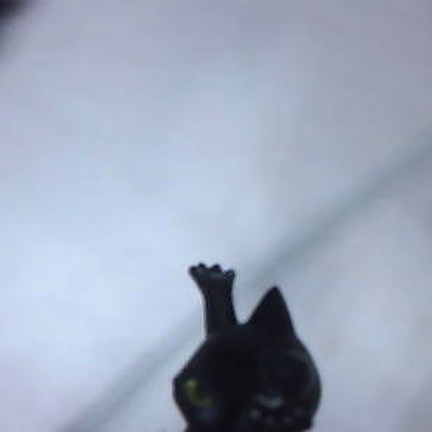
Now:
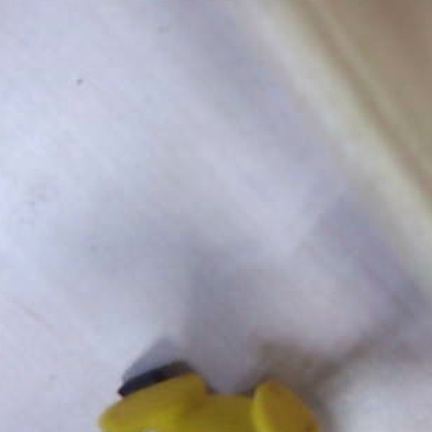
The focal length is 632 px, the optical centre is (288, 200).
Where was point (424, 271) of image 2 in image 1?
out of view
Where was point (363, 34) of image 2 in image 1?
out of view
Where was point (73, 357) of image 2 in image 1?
out of view
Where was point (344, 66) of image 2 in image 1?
out of view
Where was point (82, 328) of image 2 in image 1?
out of view
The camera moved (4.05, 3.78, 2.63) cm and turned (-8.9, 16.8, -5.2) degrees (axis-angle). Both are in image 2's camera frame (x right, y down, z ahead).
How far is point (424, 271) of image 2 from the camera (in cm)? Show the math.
In image 1: out of view, so can't triangulate
Estimated depth ≈ 10.6 cm
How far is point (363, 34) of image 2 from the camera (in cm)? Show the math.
In image 1: out of view, so can't triangulate
Estimated depth ≈ 9.9 cm
